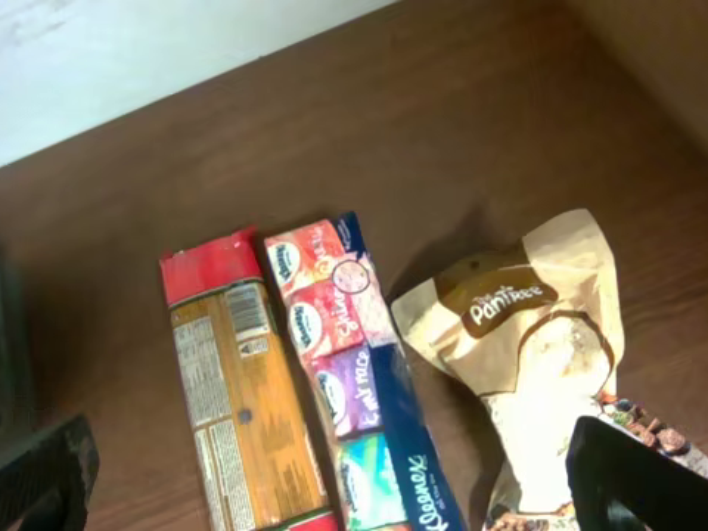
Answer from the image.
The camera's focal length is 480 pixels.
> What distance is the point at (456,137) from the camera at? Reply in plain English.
The point at (456,137) has a depth from the camera of 45.5 centimeters.
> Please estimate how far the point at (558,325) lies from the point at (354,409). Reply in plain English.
Going straight from the point at (558,325) to the point at (354,409) covers 14.4 centimeters.
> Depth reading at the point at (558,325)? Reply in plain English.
From where the picture was taken, the point at (558,325) is about 32.0 centimeters away.
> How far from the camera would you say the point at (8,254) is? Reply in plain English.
The camera is separated from the point at (8,254) by 46.7 centimeters.
